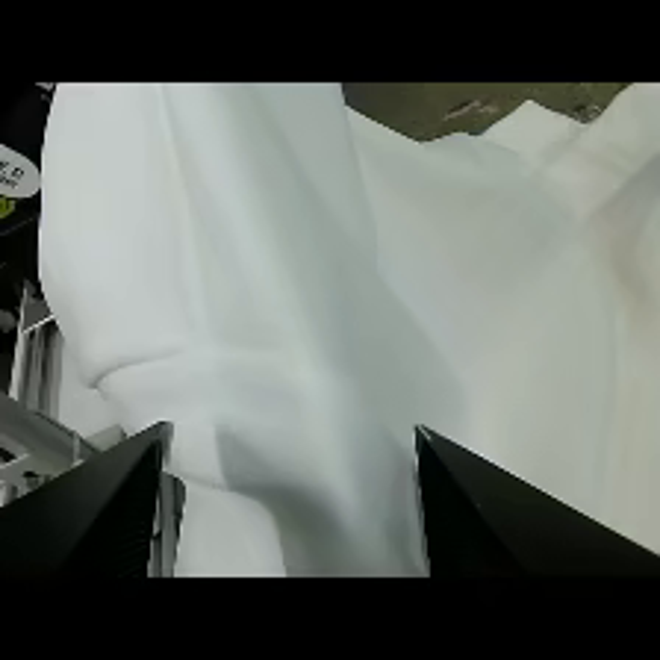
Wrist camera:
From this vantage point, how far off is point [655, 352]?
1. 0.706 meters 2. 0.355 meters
2
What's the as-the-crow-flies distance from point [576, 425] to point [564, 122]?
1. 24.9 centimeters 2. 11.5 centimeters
1
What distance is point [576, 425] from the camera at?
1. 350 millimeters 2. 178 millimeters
1
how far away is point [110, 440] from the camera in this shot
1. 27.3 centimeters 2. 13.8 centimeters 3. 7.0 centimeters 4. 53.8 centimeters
4
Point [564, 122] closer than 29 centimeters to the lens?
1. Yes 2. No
2
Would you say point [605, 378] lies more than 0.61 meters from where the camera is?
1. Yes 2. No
2
